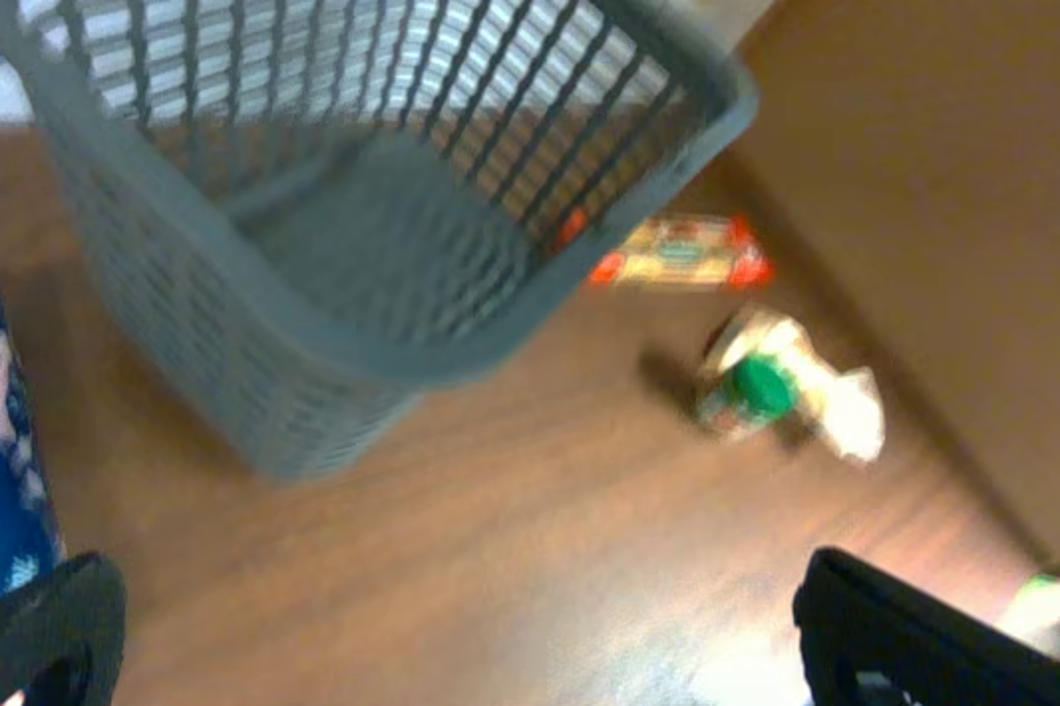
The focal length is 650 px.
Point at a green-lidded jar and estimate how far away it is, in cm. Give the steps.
Pixel: (750, 398)
Edge pixels: (717, 433), (780, 369)
Size in pixels = sqrt((780 - 717)**2 + (433 - 369)**2) = 90 px
True size ~ 9.1 cm
Distance from the camera = focal length * true size / size in pixels = 650 * 9.1 / 90 = 65.7 cm
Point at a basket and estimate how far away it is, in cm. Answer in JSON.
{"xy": [360, 170], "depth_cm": 62.0}
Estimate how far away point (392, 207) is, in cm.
61.4
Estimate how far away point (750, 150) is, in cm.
100.9
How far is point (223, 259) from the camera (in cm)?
22.3
